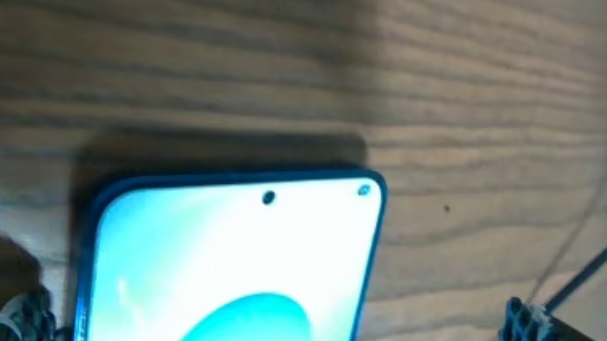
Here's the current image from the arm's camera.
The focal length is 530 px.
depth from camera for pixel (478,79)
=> Approximately 163 mm
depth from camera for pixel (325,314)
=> Approximately 133 mm
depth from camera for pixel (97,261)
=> Approximately 90 mm
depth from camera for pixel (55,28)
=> Approximately 82 mm
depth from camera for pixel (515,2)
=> Approximately 164 mm
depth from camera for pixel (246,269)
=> Approximately 113 mm
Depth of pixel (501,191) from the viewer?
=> Approximately 193 mm
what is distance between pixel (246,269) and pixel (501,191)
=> Approximately 117 mm
